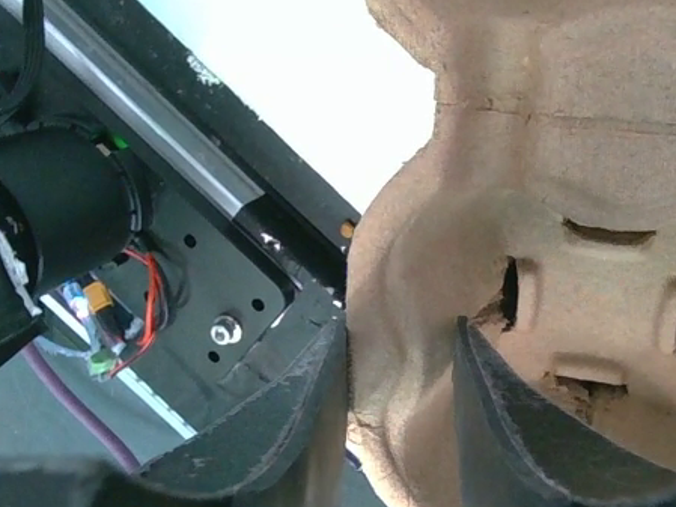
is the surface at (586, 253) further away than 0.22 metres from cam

No.

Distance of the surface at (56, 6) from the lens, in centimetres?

~29.3 centimetres.

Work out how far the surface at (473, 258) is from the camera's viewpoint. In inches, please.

~5.7 inches.

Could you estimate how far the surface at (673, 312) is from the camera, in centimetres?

~14.8 centimetres.

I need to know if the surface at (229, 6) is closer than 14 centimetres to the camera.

No.

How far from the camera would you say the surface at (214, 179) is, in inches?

~11.3 inches.

